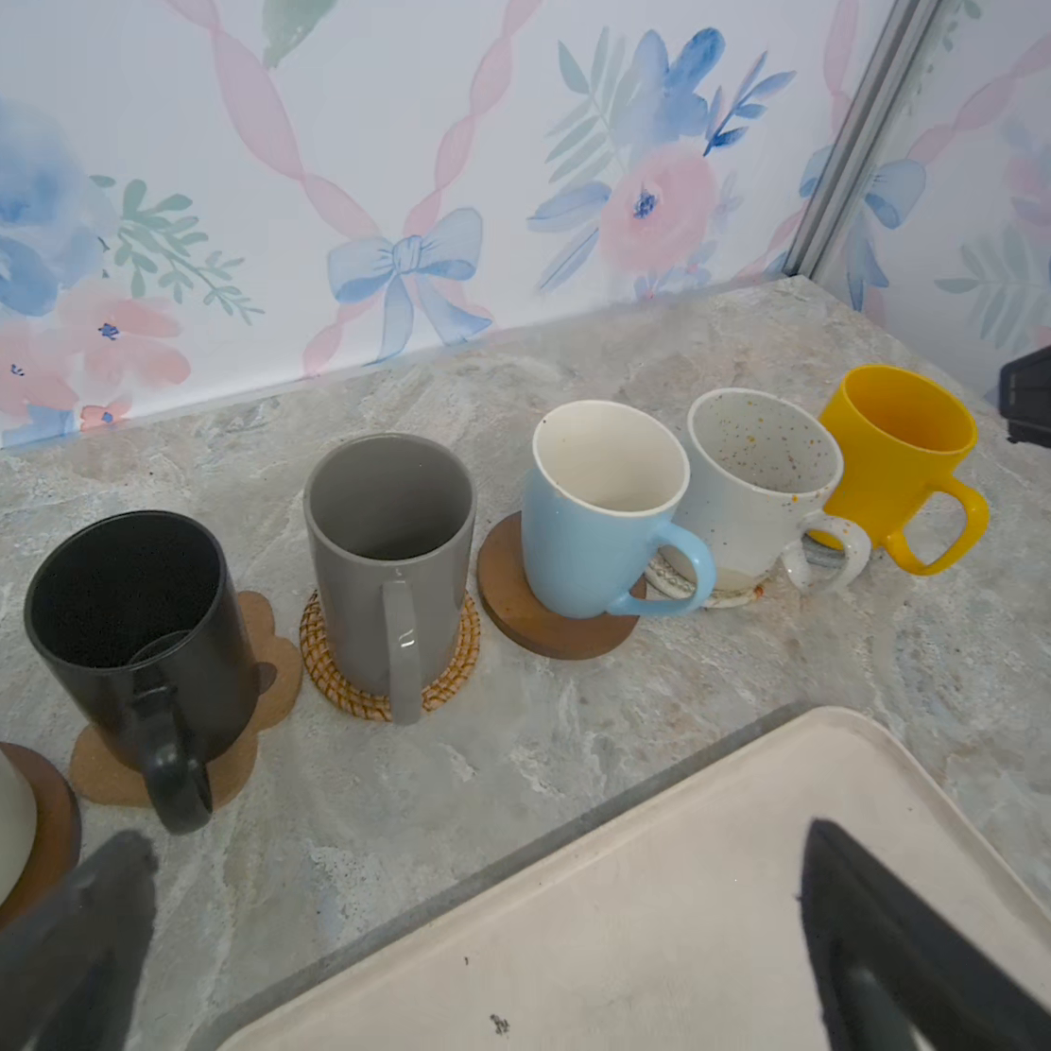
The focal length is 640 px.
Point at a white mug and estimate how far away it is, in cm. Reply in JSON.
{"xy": [766, 466], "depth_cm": 42.4}
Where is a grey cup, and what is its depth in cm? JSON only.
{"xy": [388, 493], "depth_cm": 34.4}
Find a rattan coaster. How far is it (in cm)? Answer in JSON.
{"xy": [357, 702], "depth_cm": 35.1}
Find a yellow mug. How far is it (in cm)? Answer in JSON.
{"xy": [873, 430], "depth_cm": 38.3}
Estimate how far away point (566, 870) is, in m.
0.304
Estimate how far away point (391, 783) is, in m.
0.329
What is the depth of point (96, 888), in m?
0.081
